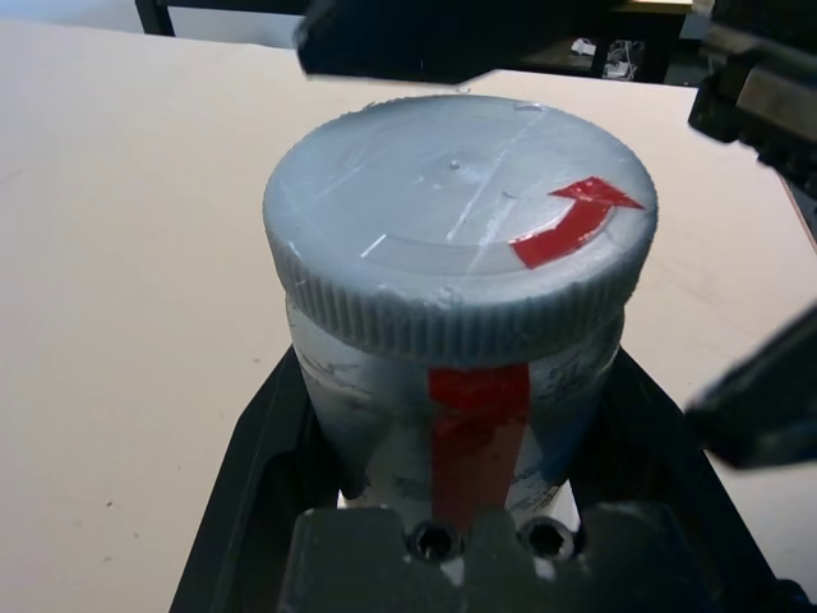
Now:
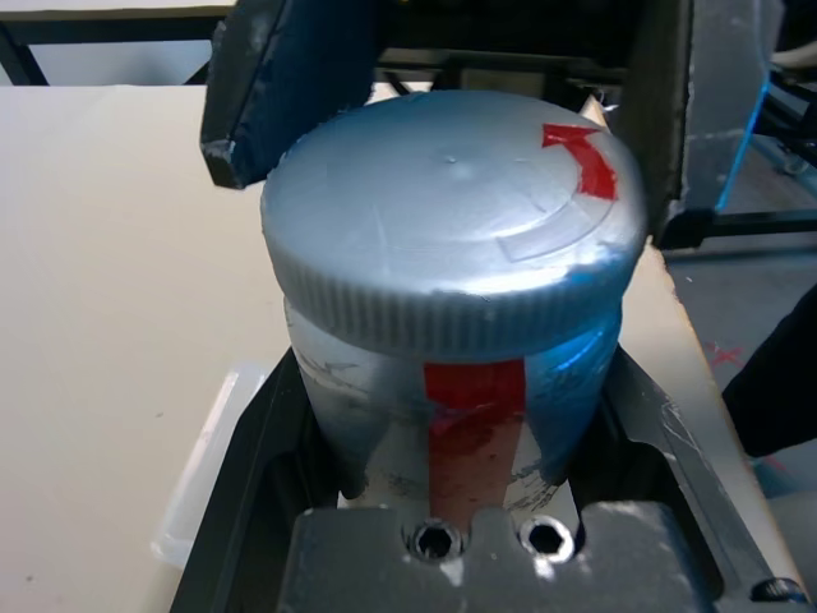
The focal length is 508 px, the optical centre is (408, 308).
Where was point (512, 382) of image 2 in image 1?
on the gripper
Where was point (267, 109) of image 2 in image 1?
moved
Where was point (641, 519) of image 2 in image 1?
on the gripper
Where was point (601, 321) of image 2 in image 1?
on the gripper
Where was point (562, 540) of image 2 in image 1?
on the gripper
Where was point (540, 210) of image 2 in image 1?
moved
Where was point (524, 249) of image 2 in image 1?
moved
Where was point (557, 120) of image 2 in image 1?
moved
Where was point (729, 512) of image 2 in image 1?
on the gripper
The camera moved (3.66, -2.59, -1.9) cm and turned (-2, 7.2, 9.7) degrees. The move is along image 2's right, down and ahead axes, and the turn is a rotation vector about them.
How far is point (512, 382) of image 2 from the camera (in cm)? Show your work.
Same point in image 1: it moves with the camera, so can't triangulate
Depth: about 6.7 cm
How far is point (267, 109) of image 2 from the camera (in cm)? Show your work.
Same point in image 1: it moved, so can't triangulate
Depth: about 8.0 cm
